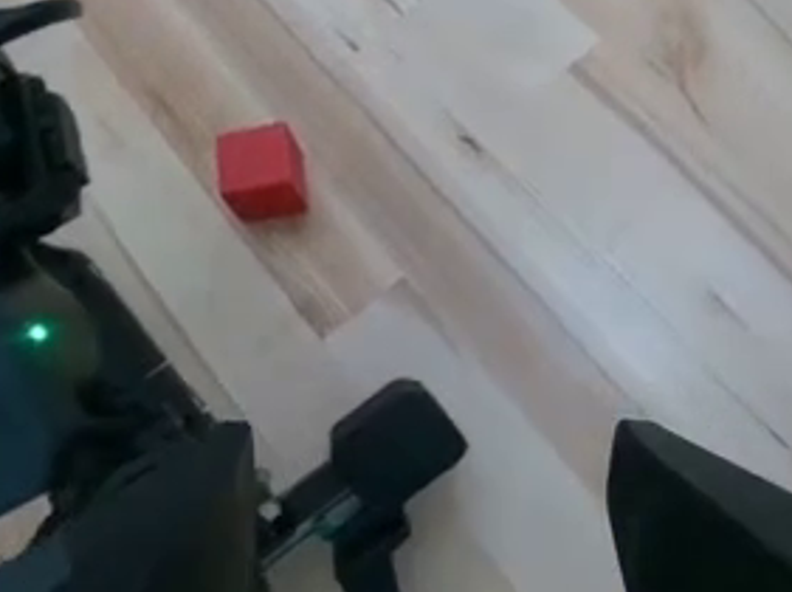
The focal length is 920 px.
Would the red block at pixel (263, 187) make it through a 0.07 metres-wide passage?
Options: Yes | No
Yes
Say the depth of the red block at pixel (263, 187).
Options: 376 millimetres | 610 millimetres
376 millimetres
